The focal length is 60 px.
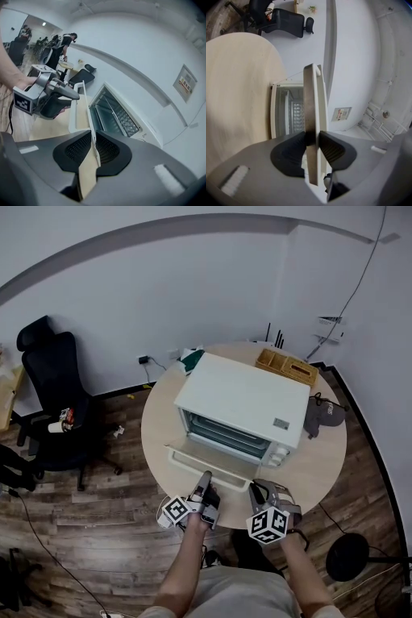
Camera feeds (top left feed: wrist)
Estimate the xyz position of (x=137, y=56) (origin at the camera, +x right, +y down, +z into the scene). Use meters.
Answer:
(0.616, -0.799, 0.844)

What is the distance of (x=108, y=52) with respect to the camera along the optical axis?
1032mm

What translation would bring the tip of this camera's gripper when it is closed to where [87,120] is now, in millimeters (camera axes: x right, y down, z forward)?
(-84, 72, 287)

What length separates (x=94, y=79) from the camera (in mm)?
1366

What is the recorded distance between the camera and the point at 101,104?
0.46m

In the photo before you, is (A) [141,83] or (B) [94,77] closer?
(A) [141,83]

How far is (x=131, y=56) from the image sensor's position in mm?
884

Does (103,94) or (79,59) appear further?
(79,59)

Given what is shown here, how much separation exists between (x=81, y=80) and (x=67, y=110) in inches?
43.40

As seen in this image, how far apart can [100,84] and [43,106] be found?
1.28 m

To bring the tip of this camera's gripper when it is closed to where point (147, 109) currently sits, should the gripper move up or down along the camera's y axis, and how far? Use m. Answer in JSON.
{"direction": "down", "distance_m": 0.073}

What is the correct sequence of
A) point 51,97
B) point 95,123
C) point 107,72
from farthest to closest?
point 107,72, point 95,123, point 51,97

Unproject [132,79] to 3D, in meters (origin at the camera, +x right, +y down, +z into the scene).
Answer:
(0.551, -0.424, 1.056)

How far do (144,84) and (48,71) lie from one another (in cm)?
127.0

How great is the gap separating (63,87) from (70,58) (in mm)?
2373

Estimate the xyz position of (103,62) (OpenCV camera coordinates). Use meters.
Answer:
(0.025, -0.914, 1.226)

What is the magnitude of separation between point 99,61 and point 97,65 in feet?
0.38

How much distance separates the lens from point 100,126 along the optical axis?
1.205ft

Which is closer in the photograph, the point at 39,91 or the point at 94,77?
the point at 39,91

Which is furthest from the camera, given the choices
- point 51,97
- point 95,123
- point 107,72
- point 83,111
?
point 107,72

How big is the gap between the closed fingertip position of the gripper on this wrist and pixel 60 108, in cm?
12.4

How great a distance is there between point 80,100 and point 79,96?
360 millimetres

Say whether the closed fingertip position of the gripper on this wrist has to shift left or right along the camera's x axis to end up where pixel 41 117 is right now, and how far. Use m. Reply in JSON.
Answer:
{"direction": "left", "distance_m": 0.142}

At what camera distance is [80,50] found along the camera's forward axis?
1433mm

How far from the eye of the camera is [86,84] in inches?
57.96

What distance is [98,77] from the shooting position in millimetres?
1319

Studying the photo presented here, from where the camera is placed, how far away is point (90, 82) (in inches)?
56.03
